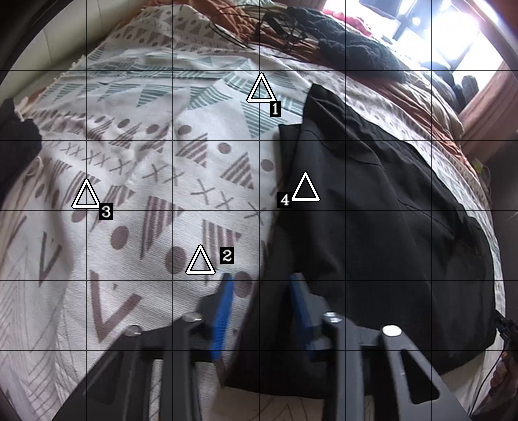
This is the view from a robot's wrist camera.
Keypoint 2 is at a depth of 0.12 m.
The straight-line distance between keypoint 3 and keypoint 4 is 0.18 m.
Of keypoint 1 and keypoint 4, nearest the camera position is keypoint 4.
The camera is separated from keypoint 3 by 0.12 m.
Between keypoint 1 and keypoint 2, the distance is 0.29 m.
